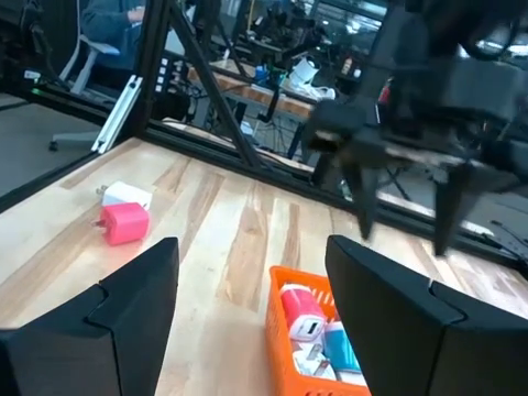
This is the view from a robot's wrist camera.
Question: Does the red block-shaped adapter at 124,219 fit in 0.9 inches of space side to side?
[a] Yes [b] No
Answer: b

Question: Could you tell me how far apart the white block at 122,193 and the red block-shaped adapter at 124,219 really are?
[a] 4.9 inches [b] 2.6 inches [c] 9.2 inches [d] 1.4 inches
Answer: b

Question: How far does the white block at 122,193 lie from the point of view of this shot?
[a] 11.7 inches [b] 23.6 inches [c] 16.6 inches
Answer: c

